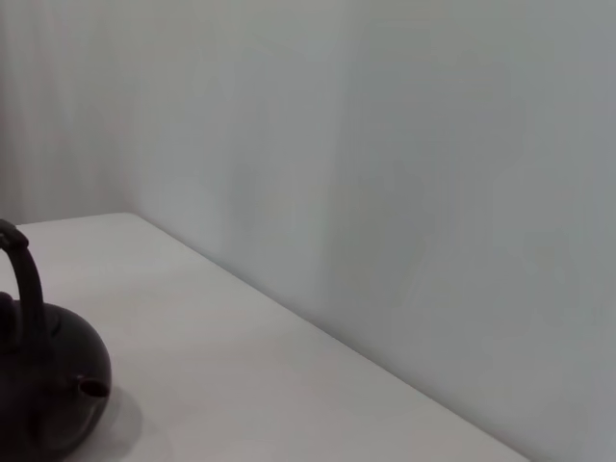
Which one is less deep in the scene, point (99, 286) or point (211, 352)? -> point (211, 352)
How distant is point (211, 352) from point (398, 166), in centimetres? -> 23
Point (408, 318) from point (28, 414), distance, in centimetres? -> 28
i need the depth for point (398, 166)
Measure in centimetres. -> 46
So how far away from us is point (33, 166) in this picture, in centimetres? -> 118
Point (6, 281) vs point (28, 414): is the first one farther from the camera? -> yes
